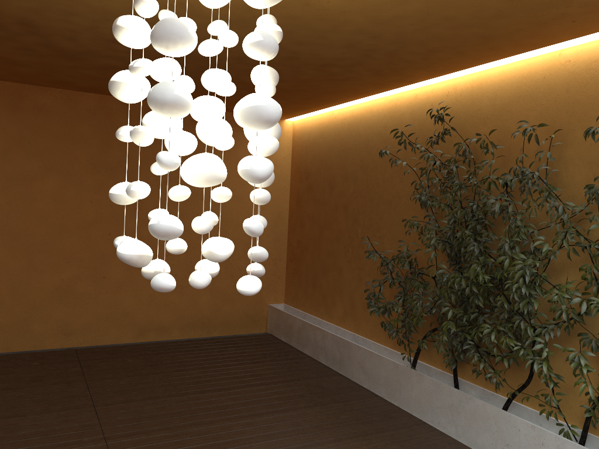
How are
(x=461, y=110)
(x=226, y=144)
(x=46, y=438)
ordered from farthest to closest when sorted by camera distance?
(x=461, y=110), (x=46, y=438), (x=226, y=144)

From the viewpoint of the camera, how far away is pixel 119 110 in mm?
6232

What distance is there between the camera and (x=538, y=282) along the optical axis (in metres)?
3.39

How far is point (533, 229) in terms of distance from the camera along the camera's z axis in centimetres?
384

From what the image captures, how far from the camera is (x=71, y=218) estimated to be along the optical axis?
6045mm

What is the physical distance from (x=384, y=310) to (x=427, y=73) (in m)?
2.12

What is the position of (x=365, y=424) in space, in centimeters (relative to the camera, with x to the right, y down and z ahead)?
(55, 166, 431)

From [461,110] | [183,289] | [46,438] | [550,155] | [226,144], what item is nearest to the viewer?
[226,144]

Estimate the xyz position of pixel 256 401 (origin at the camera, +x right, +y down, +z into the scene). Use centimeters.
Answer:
(-39, 160, 469)

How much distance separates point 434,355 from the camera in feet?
15.5

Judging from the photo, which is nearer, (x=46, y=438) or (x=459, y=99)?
(x=46, y=438)

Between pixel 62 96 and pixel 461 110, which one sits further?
pixel 62 96

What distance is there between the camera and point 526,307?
338cm

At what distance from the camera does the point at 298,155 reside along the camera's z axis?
7170 millimetres

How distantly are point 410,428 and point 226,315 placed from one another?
3.37 m

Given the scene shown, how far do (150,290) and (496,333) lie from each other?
4.35 metres

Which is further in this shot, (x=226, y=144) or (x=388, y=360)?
(x=388, y=360)

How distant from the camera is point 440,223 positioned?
4684mm

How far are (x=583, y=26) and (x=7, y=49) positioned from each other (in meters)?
4.40

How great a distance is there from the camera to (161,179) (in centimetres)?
651

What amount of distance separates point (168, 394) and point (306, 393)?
1.29 meters

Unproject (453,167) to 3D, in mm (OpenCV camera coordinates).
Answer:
(1226, -455, 4142)

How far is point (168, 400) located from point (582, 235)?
11.8ft
